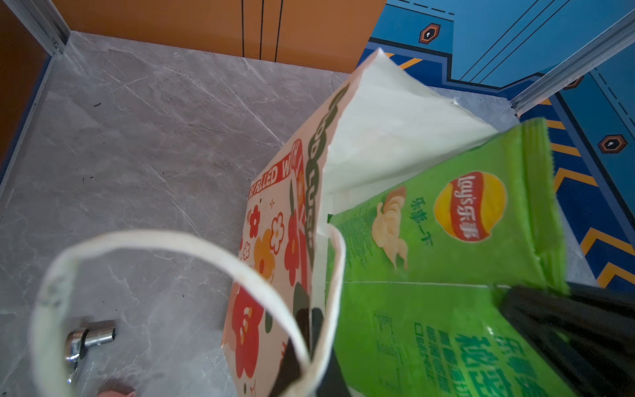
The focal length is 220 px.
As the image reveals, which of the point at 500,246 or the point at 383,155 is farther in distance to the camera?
the point at 383,155

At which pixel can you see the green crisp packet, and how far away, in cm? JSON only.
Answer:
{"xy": [446, 241], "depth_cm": 14.3}

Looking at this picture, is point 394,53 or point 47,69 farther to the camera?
point 394,53

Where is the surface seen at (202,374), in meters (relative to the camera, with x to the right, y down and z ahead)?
(-0.139, 0.220, 0.290)

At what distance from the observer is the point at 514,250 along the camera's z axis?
11.2cm

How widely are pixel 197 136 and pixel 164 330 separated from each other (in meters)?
0.287

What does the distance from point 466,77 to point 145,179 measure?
817 millimetres

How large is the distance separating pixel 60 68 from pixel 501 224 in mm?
636

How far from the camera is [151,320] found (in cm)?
29.6

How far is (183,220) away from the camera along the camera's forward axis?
1.140ft

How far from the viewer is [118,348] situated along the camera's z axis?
279 mm

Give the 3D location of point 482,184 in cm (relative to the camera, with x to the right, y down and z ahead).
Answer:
(10.3, -0.6, 13.1)

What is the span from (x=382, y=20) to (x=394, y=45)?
73mm

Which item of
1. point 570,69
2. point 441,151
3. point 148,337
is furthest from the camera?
point 570,69

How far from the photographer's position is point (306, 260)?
0.316ft

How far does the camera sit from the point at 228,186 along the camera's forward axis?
38.4 cm

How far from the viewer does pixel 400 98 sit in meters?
0.125

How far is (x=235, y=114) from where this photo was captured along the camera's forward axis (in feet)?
1.434
